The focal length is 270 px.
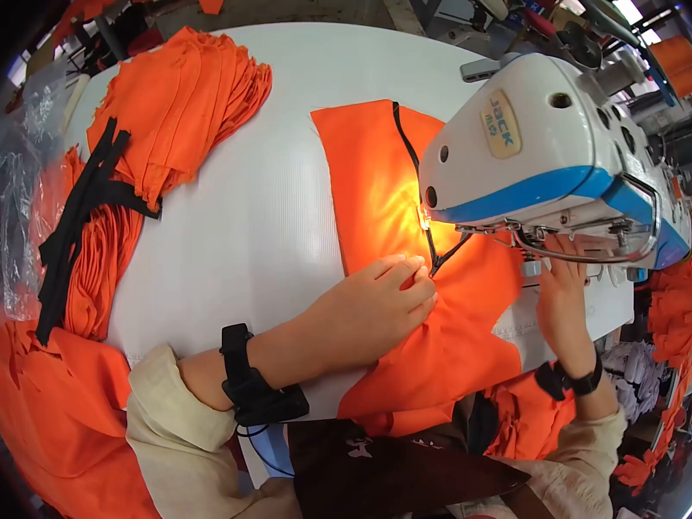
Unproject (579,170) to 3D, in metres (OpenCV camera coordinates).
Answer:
(0.097, -0.039, 0.075)

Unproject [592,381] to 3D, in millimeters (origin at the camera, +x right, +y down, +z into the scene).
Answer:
(286, 142, 184)

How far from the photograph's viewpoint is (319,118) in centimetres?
27.3

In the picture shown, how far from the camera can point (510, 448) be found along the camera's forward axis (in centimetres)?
45.6

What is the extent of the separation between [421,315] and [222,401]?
19.1 centimetres

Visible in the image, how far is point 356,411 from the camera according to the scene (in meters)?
0.252

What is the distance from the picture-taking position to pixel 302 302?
25.8 cm

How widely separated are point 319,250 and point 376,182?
9.0cm

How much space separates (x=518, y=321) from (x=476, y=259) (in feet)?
0.390

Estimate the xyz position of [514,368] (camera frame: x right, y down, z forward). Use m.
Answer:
(0.220, 0.142, 0.278)

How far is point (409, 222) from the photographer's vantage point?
0.275 meters

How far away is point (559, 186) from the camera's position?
0.287 ft

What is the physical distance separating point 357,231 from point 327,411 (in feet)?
0.619

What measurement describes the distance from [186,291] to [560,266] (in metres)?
0.391

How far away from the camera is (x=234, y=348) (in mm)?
192

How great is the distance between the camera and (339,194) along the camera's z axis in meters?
0.260

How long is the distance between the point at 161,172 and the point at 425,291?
27.6cm

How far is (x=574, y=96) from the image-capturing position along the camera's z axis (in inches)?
2.62
